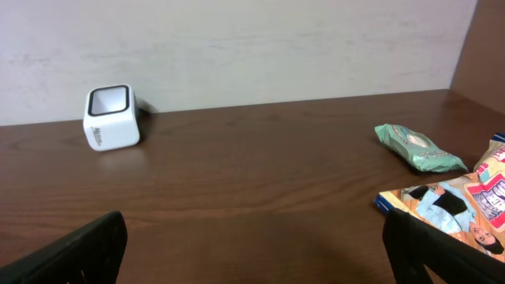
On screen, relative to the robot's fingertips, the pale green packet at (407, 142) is higher.
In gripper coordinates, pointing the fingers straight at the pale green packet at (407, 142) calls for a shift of 9.5 inches right and 3.7 inches down.
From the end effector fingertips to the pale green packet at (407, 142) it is 15.1 inches.
